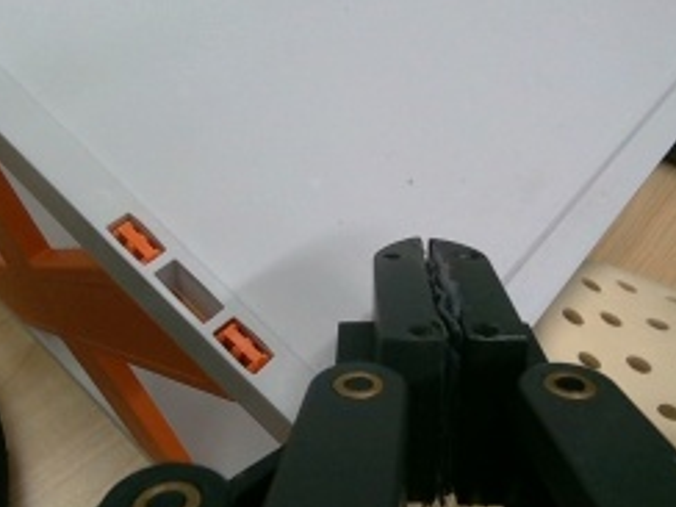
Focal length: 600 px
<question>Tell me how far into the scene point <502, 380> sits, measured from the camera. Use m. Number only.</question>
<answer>0.078</answer>
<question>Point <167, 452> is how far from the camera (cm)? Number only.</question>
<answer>23.2</answer>
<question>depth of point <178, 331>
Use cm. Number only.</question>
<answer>10.5</answer>
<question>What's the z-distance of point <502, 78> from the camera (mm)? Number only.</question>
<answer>153</answer>
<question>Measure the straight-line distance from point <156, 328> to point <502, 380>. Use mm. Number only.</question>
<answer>77</answer>
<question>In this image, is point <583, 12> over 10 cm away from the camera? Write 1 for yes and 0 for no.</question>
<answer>1</answer>
